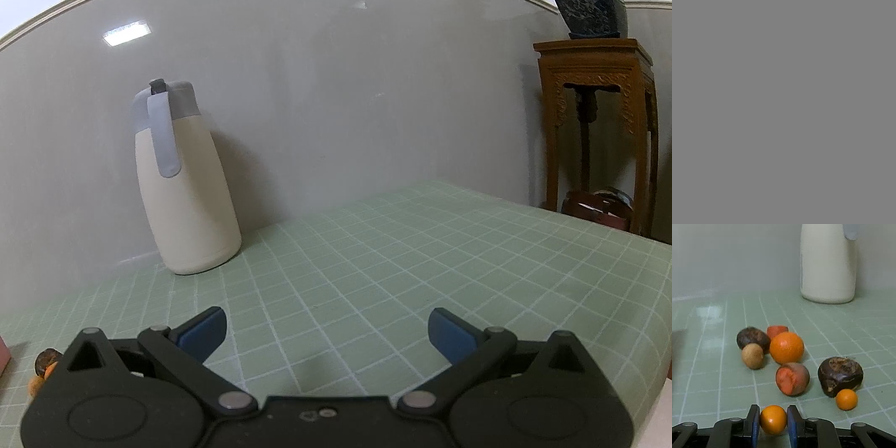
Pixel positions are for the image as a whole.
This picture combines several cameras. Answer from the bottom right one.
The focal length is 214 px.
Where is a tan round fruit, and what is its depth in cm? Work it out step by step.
Position in the image: (752, 356)
Edges: (752, 343), (752, 369)
Span in the image = 369 − 343 = 26 px
Real span ≈ 2.9 cm
Depth = focal length × real span ÷ span in the image = 214 × 2.9 ÷ 26 = 23.9 cm
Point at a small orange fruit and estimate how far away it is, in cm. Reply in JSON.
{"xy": [773, 419], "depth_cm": 14.3}
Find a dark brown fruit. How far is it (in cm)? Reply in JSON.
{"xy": [841, 376], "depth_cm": 18.6}
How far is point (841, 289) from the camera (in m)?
0.417
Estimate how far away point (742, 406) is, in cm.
19.3
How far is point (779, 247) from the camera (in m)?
0.481
